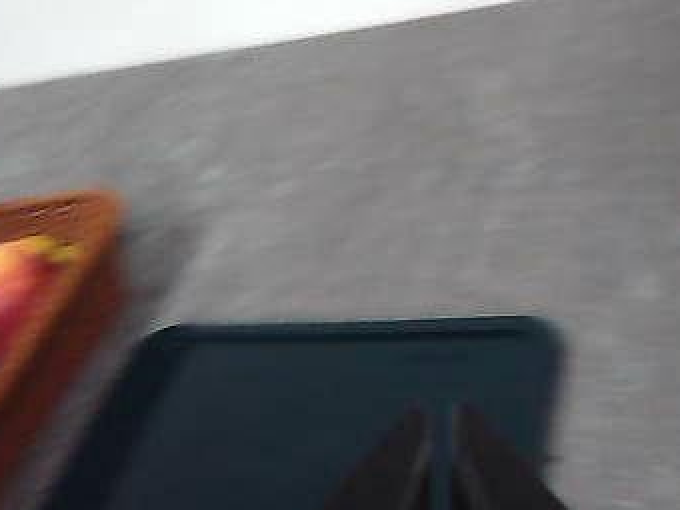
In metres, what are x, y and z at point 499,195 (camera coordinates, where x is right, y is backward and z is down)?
(0.099, -0.556, -0.038)

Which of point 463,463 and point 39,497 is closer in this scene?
point 463,463

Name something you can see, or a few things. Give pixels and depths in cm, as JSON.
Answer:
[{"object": "dark tray", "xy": [299, 441], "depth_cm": 46.5}]

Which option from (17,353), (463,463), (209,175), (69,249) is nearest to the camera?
(463,463)

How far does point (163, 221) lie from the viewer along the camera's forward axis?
683 millimetres

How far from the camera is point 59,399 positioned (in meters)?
0.568

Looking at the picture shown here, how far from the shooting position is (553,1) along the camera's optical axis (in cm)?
71.6

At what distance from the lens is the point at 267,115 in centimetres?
74.8

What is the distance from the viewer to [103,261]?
585 mm

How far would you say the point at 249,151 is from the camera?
2.349 ft

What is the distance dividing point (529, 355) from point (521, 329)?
1.6 centimetres

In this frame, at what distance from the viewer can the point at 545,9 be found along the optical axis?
28.05 inches

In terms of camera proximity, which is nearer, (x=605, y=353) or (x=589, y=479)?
(x=589, y=479)

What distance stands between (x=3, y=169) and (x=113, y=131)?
0.109 meters

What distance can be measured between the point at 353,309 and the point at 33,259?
19.6 cm

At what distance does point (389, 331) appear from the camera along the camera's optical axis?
493 millimetres

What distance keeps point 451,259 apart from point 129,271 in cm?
24.3

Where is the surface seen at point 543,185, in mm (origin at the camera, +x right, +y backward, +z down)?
(125, -547, -43)
